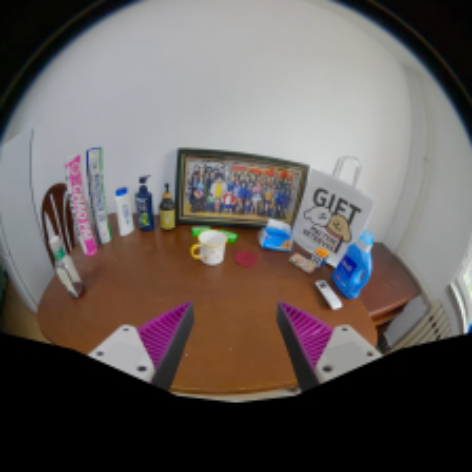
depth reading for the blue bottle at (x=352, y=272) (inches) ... 21.1
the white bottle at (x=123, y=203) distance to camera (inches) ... 24.5
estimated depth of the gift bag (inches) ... 25.8
